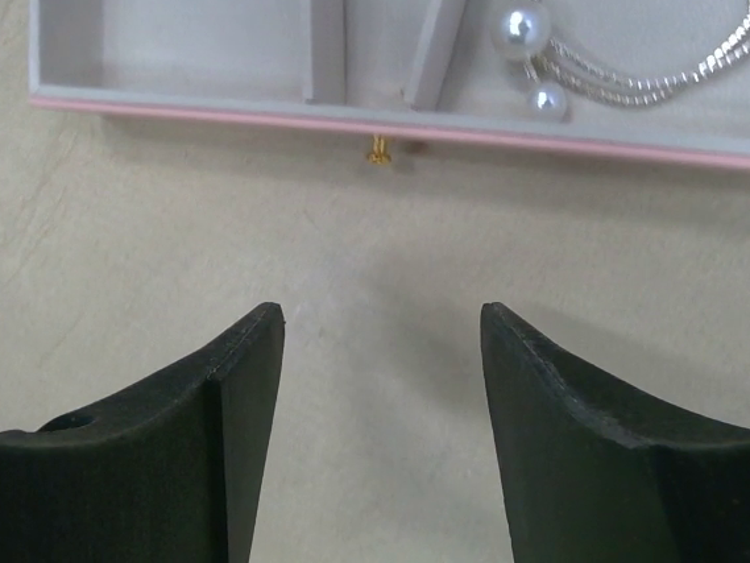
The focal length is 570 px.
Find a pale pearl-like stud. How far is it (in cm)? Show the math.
Position in the image: (521, 25)
Edges: (493, 43), (549, 15)
Apparent size = √((549 - 493)² + (43 - 15)²) = 63 px
True size ≈ 1.5 cm
Distance = focal length · true size / apparent size = 570 · 1.5 / 63 = 13.6 cm
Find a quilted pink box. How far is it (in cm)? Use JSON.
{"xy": [311, 29], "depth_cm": 15.3}
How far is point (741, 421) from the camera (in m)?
0.159
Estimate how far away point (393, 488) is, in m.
0.188
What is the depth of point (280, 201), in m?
0.188
